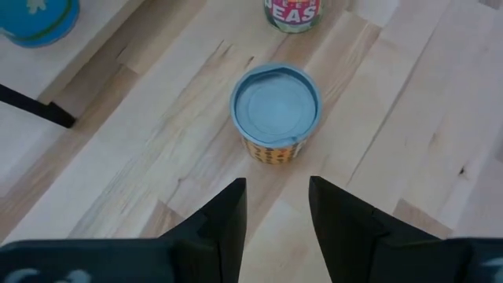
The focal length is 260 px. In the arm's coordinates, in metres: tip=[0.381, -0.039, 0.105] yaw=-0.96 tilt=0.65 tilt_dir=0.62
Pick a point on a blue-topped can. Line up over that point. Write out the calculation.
Blue-topped can: pixel (37, 20)
Going straight down, the gripper lands at: (267, 206)
Gap right in the picture ~ -0.180 m
Gap up in the picture ~ 0.137 m
Picture right, in the arm's axes = (cos(yaw), sin(yaw)) = (cos(-0.96), sin(-0.96)) = (0.574, -0.819)
Picture up, in the arm's axes = (-sin(yaw), cos(yaw)) = (0.819, 0.574)
Move = gap right * picture right + gap up * picture up = -0.180 * (0.574, -0.819) + 0.137 * (0.819, 0.574) = (0.009, 0.226) m
Target = tip + move = (0.381, -0.039) + (0.009, 0.226) = (0.390, 0.187) m
Distance to move = sqrt(0.009**2 + 0.226**2) = 0.226 m
Lined up already (within 0.02 m)? 0.226 >= 0.02, so no
